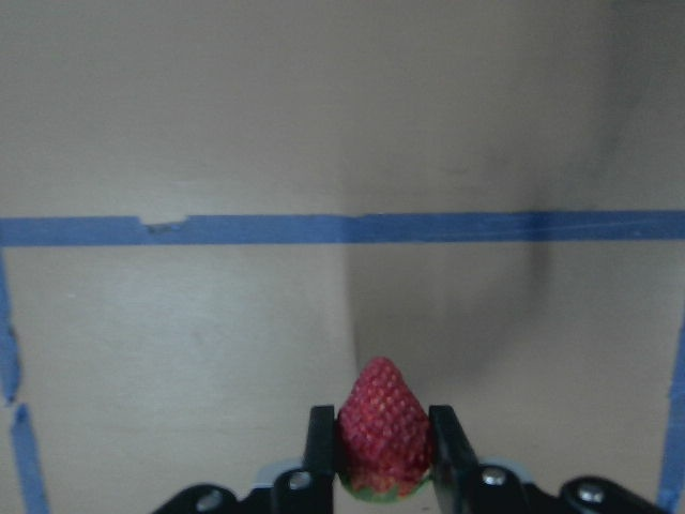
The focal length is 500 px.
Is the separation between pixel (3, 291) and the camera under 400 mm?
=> yes
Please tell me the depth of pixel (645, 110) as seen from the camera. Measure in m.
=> 0.158 m
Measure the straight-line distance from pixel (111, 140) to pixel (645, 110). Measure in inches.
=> 6.8 in
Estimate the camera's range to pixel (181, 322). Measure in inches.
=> 6.9 in
